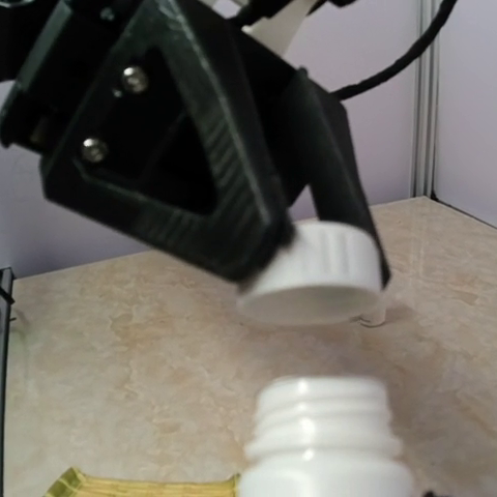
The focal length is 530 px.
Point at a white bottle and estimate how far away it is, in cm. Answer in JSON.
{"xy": [325, 442], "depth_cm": 8.3}
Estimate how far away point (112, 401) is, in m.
0.453
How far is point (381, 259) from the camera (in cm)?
11.5
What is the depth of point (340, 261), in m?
0.096
